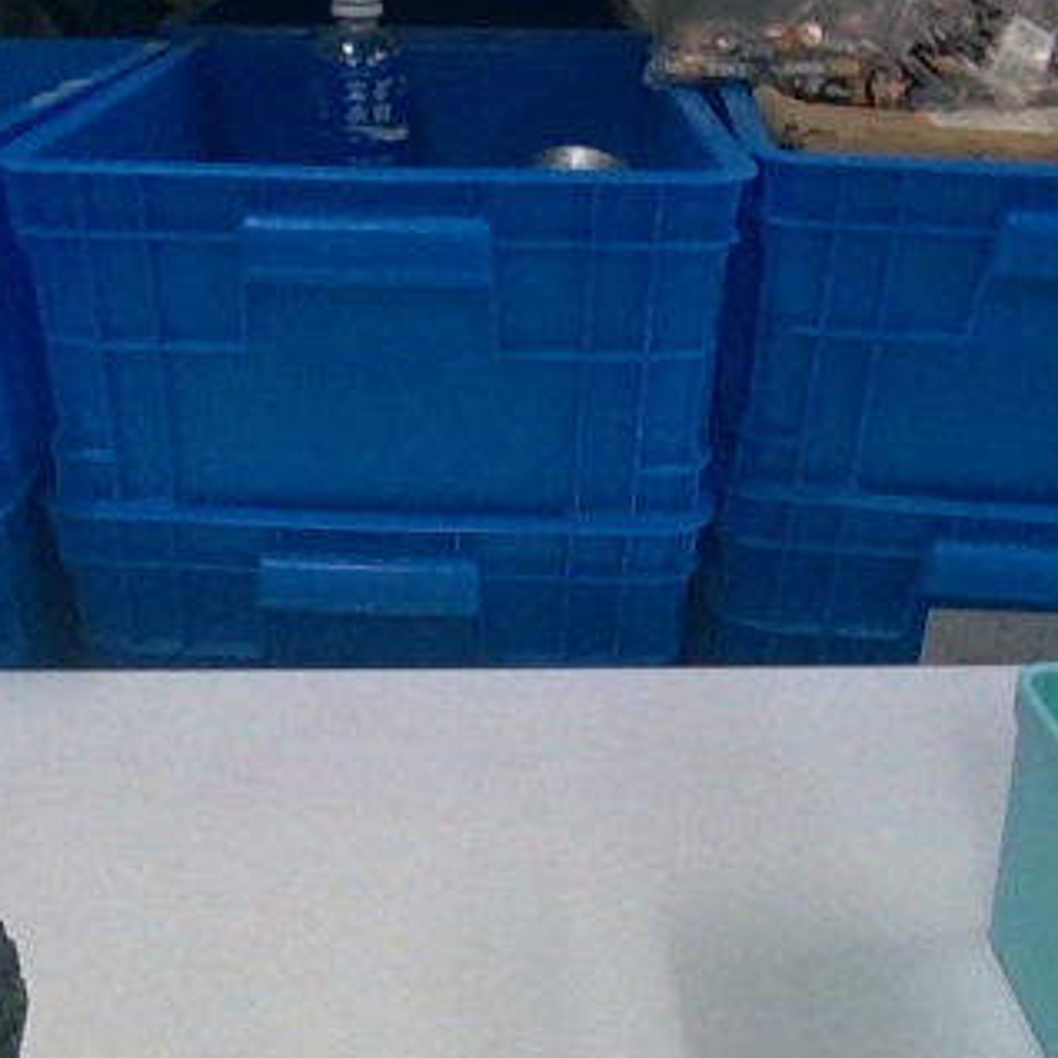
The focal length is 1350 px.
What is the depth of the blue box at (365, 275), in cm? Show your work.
Actual size: about 29.1 cm
Opposite edges: (33, 272), (719, 279)
Apparent size = sqrt((719 - 33)^2 + (279 - 272)^2) = 686 px
Depth = focal length * actual size / apparent size = 1350 * 29.1 / 686 = 57.3 cm
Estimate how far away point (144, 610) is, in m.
0.66
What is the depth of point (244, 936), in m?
0.46
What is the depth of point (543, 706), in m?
0.58
